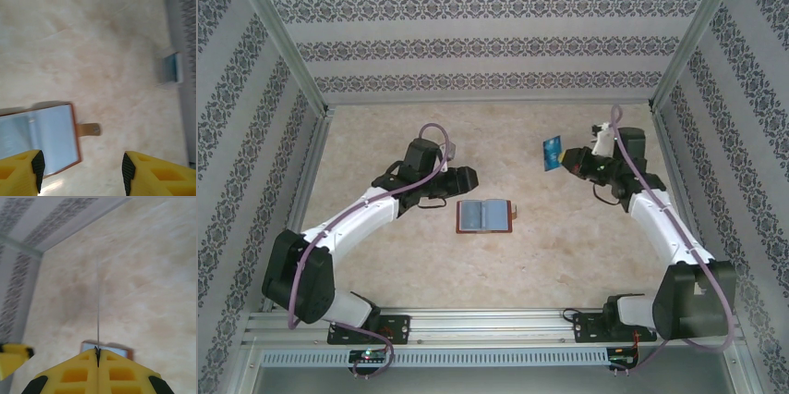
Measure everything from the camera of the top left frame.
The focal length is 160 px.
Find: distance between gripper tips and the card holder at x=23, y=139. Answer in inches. I'd put it at 5.7 inches.
